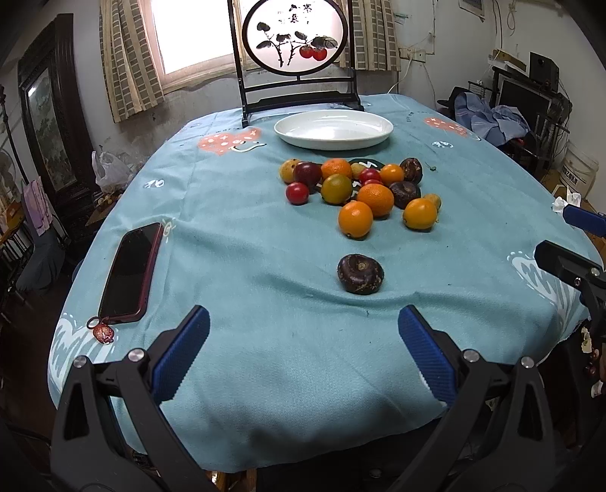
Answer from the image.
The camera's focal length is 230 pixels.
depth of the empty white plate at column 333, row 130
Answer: 0.497 meters.
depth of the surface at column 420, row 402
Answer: 0.115 meters.
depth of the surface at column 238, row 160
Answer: 0.416 meters.
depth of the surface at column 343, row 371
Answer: 0.143 meters.
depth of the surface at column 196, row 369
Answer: 0.151 meters.
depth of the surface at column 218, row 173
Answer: 0.386 meters.
